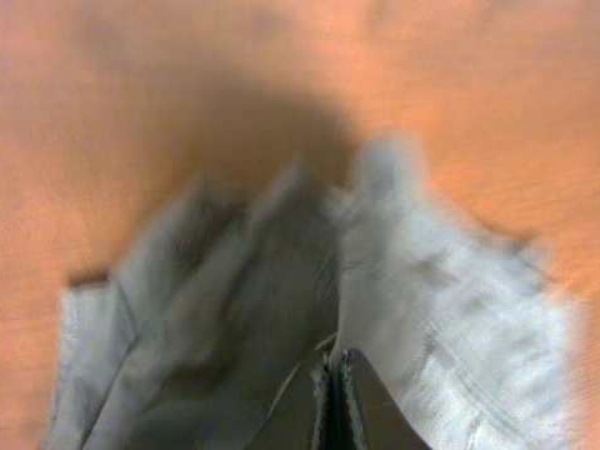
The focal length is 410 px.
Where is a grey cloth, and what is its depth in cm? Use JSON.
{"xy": [189, 335], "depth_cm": 26.4}
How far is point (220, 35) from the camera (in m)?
0.310
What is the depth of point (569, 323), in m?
0.330
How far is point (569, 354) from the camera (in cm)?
32.4
